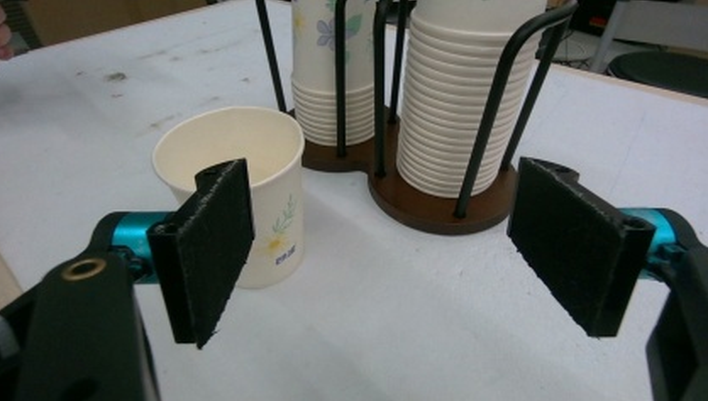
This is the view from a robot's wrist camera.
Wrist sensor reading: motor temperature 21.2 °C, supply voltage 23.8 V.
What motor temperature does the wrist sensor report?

The wrist sensor reports a motor temperature of 21.2 °C.

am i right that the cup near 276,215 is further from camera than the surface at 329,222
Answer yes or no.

No

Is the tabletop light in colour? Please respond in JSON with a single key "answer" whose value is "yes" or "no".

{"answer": "yes"}

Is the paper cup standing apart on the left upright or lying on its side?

The cup is upright.

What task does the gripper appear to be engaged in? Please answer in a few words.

Handling paper cups

